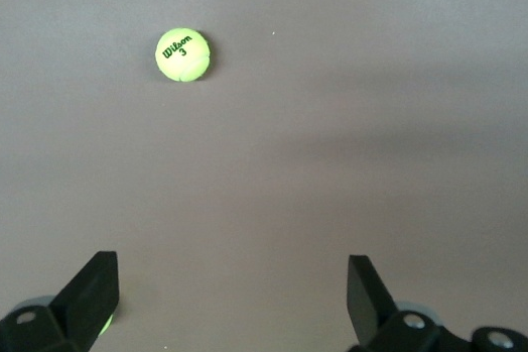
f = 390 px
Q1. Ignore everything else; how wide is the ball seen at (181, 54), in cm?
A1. Around 6.6 cm

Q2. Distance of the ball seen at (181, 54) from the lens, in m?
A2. Around 0.478 m

